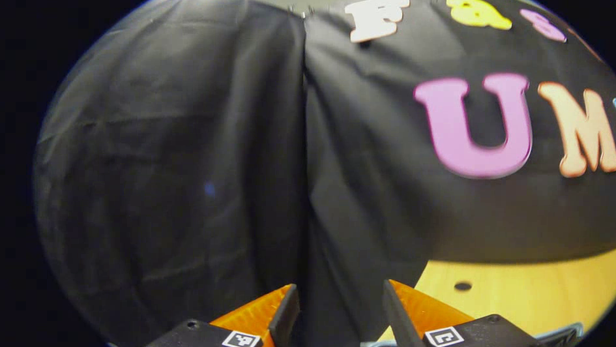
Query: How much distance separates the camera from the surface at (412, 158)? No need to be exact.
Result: 49cm
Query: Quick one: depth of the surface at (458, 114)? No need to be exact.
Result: 37cm
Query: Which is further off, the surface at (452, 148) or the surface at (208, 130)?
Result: The surface at (208, 130)
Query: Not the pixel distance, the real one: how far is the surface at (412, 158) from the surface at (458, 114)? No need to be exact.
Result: 18cm
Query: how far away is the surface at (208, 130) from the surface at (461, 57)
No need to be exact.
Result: 68cm
